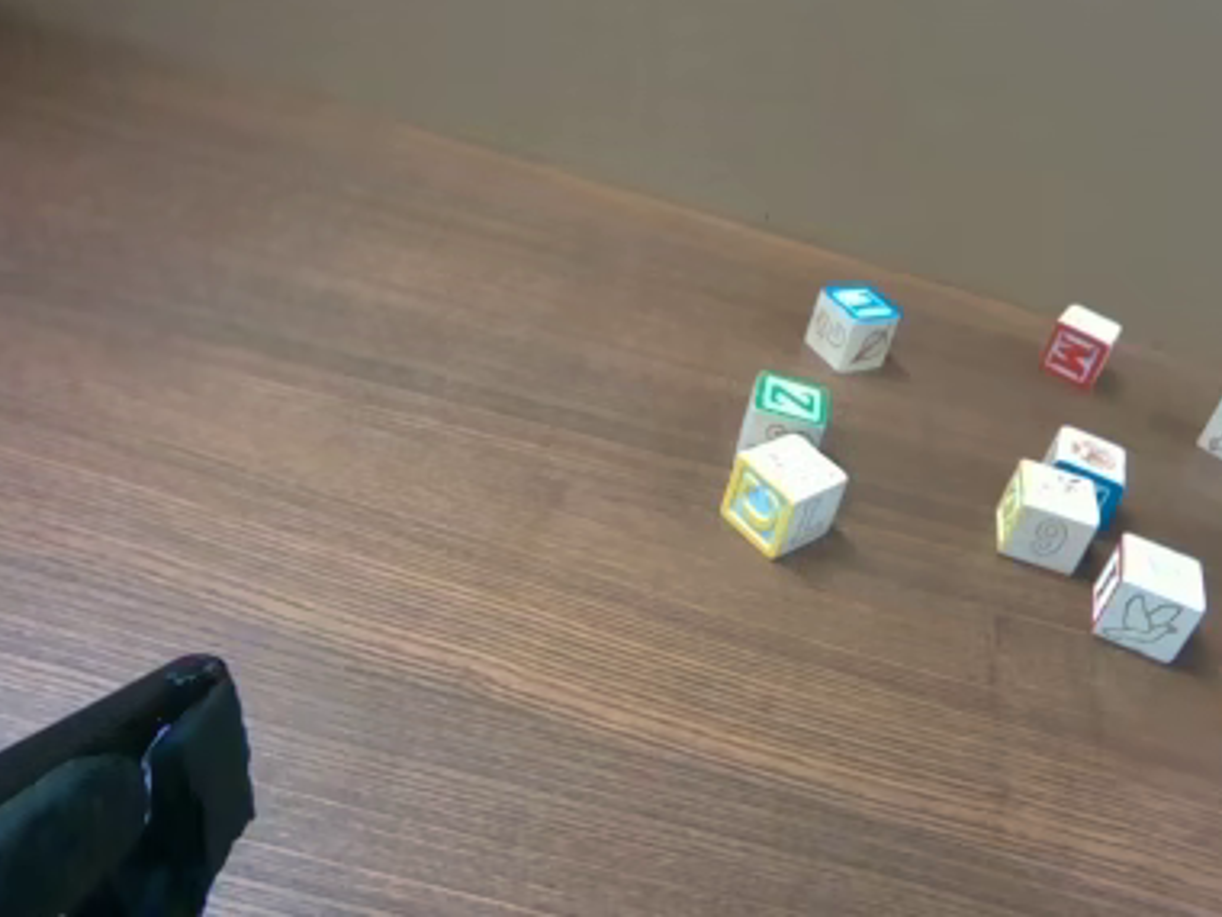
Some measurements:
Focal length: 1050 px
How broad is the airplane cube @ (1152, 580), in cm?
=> 3.7cm
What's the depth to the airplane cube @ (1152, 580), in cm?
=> Somewhere near 37.5cm.
